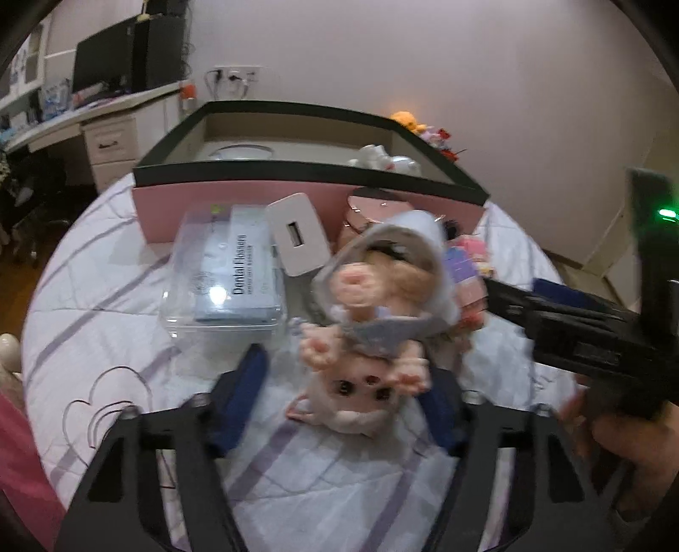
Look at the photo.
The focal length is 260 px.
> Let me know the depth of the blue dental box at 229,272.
~4.5 in.
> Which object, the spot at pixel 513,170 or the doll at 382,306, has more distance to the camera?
The spot at pixel 513,170.
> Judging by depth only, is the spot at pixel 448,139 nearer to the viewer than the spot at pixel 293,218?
No.
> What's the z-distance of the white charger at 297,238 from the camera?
~5.1 in.
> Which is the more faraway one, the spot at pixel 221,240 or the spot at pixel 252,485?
The spot at pixel 221,240.
